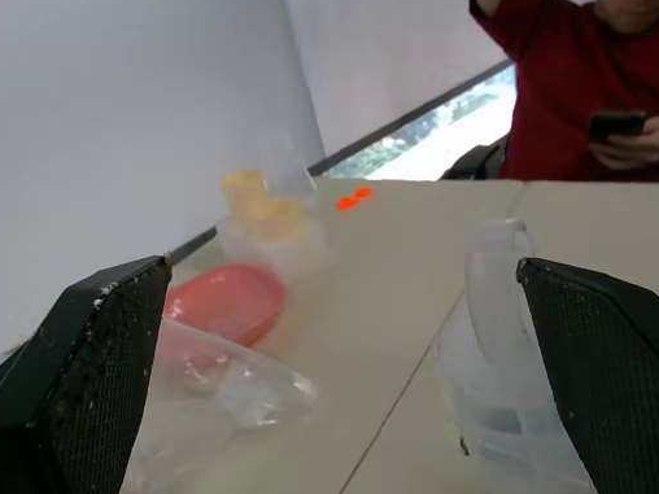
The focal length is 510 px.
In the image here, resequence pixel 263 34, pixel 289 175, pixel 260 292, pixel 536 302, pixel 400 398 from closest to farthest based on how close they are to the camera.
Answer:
pixel 536 302 < pixel 400 398 < pixel 260 292 < pixel 289 175 < pixel 263 34

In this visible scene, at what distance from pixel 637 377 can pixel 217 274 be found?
52.0cm

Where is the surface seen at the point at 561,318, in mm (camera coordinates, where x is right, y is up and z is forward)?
(39, -12, 89)

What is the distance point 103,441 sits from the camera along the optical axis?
0.068m

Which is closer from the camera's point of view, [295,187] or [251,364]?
[251,364]

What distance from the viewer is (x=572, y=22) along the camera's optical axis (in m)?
0.978

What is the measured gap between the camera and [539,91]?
1022mm

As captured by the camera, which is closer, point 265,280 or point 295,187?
point 265,280

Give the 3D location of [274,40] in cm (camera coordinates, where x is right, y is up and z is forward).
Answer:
(-10.9, 40.8, 98.9)

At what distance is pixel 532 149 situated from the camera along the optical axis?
40.37 inches

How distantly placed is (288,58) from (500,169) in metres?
0.506

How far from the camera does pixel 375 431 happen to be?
375 mm

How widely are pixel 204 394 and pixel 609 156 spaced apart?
32.46 inches

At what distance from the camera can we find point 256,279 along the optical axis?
21.58 inches

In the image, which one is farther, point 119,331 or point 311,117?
point 311,117

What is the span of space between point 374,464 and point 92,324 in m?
0.322

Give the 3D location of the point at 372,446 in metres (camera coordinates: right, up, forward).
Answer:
(0.030, -0.141, 0.363)

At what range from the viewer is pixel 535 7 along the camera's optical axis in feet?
3.201

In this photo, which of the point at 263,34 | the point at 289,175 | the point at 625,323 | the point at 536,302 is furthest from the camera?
the point at 263,34

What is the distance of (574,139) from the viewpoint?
38.66 inches

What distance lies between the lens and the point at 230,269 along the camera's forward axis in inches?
22.35

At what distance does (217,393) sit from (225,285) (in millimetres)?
164

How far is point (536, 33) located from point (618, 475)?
1.097m
